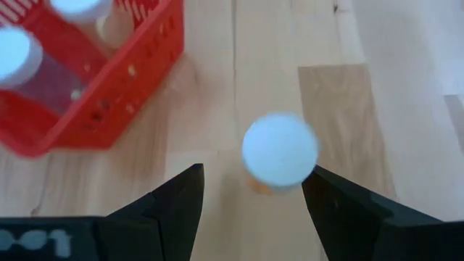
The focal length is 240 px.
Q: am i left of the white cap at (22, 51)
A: no
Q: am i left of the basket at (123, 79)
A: no
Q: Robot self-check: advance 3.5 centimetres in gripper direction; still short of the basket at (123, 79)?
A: no
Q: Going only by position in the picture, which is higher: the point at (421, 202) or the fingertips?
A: the fingertips
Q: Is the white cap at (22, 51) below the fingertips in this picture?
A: no
